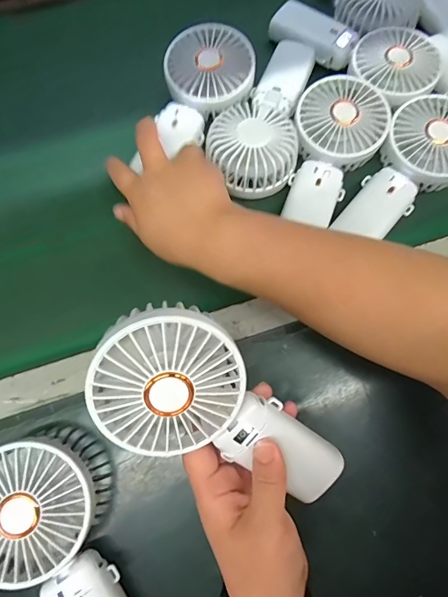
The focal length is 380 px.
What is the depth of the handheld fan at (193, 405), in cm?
23.7
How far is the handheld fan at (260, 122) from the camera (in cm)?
38.0
